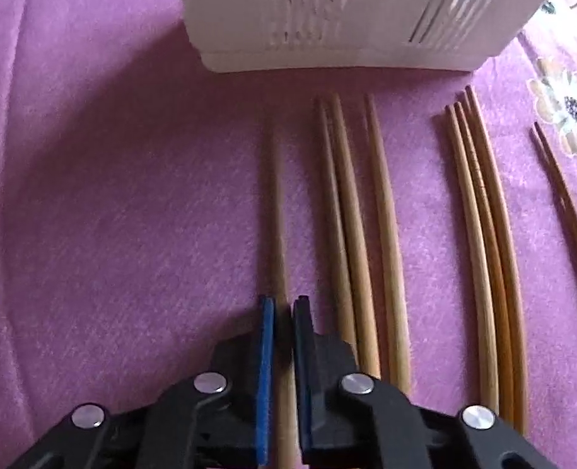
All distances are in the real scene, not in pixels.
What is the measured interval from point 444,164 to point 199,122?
0.331 feet

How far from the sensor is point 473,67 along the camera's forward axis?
0.156 m

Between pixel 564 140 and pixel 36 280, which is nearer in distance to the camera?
pixel 36 280

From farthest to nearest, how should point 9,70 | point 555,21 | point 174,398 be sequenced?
1. point 555,21
2. point 9,70
3. point 174,398

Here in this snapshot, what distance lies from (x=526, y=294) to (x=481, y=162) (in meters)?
0.060

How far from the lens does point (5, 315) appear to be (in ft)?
0.405

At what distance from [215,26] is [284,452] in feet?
0.498

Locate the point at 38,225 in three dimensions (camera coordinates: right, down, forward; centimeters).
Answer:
(-10.0, -0.2, 13.2)

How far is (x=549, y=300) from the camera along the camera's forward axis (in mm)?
141

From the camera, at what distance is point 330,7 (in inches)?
4.47

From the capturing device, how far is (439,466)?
0.069 m

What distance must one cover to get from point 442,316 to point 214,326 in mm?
84

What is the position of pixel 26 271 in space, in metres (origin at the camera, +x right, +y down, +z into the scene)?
(-0.104, 0.016, 0.128)

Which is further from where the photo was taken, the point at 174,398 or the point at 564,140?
the point at 564,140

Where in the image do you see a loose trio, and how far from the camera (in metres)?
(357, 210), 0.141 metres

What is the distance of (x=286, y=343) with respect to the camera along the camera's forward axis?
130 mm

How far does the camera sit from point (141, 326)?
128 mm

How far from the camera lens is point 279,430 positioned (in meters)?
0.126
